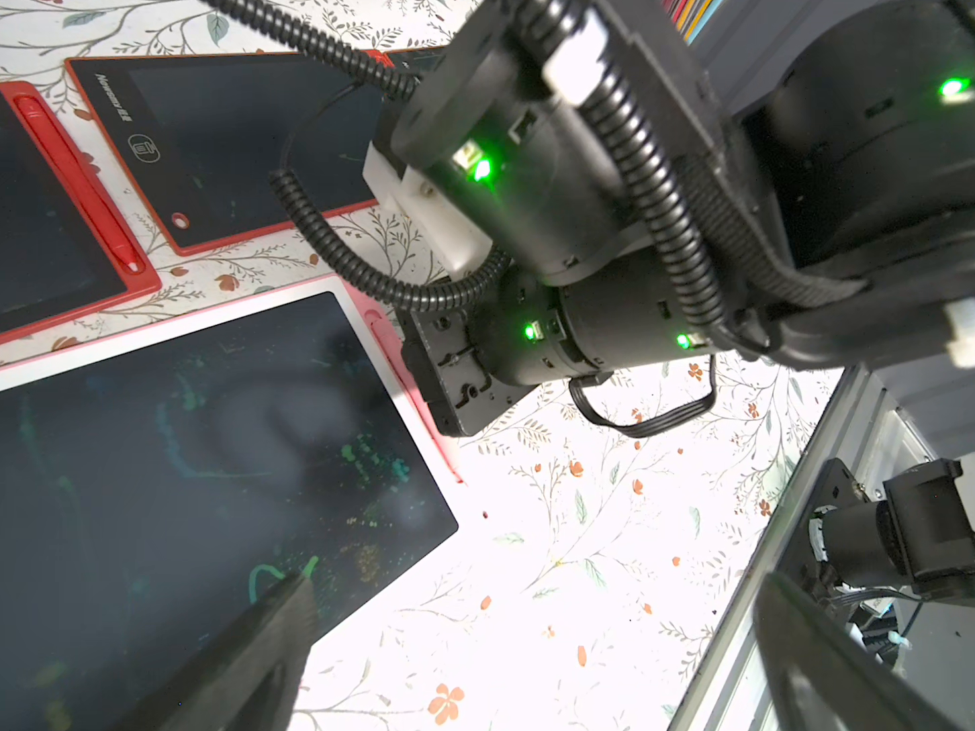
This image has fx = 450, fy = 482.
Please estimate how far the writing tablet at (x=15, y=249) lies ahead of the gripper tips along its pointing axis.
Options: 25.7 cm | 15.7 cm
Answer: 15.7 cm
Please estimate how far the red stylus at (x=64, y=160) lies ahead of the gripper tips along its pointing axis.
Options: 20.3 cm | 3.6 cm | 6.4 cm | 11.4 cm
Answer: 20.3 cm
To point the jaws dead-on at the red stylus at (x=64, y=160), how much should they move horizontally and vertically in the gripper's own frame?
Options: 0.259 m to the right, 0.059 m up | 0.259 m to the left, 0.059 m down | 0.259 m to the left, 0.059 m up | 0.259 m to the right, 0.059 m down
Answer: 0.259 m to the left, 0.059 m up
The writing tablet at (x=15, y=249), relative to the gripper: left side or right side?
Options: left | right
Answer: left
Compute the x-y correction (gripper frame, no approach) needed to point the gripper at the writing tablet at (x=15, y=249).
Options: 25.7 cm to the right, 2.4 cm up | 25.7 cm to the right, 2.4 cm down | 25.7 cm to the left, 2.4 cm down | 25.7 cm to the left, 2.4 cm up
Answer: 25.7 cm to the left, 2.4 cm up
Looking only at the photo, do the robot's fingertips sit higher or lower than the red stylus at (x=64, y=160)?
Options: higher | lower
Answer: lower
